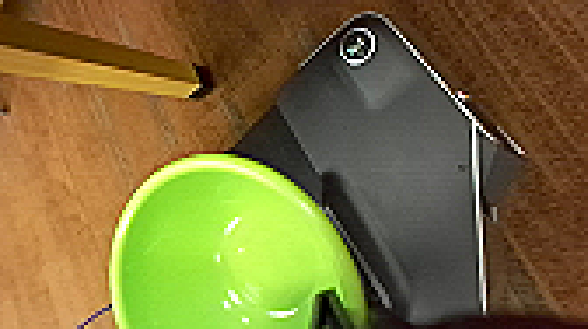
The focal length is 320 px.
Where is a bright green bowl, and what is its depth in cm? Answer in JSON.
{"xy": [232, 250], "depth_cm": 16.3}
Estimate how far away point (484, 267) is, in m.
0.381
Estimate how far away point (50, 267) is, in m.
1.749
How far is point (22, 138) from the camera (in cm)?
181.4
